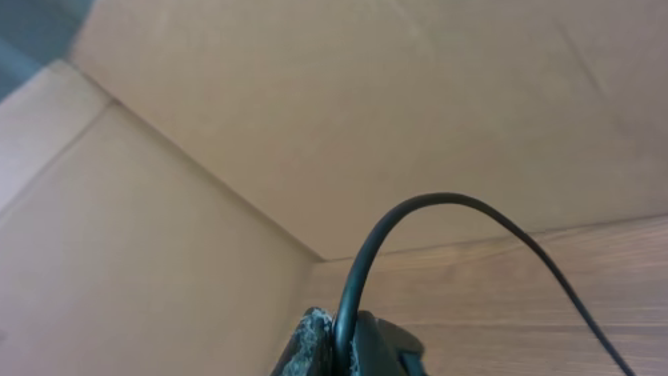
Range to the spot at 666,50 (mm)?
411 millimetres.
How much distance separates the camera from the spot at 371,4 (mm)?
The camera is 498 millimetres from the spot at 371,4.
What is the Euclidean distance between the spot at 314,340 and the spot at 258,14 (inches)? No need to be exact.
Approximately 22 inches.
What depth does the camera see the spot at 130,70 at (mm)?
I'd estimate 800 millimetres.
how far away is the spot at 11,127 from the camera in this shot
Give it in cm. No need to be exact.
Close to 87 centimetres.
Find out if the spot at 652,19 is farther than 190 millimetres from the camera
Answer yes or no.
Yes.
